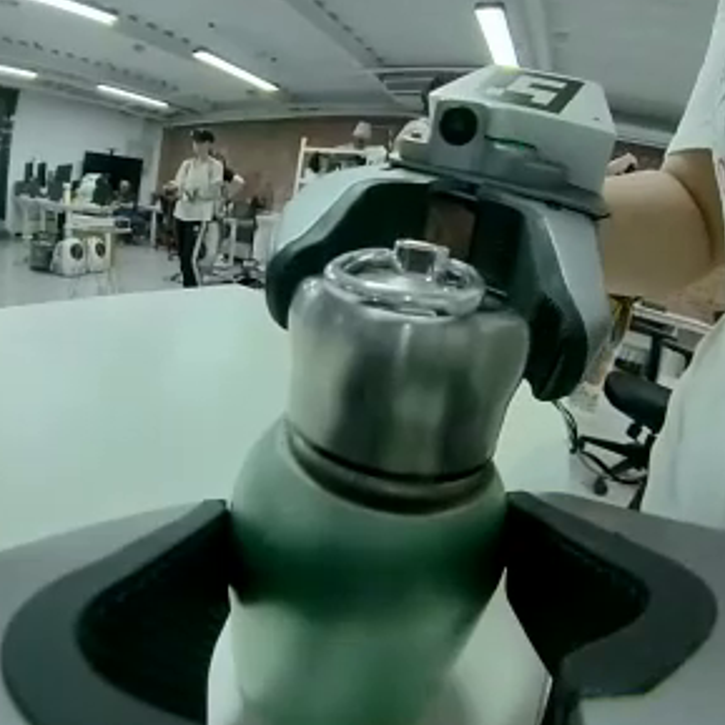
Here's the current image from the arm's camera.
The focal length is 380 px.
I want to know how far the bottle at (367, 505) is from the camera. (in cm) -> 7.8 cm
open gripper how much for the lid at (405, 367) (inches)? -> 2.0 in
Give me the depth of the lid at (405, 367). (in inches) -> 2.9 in
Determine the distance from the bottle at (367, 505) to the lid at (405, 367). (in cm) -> 3.3 cm
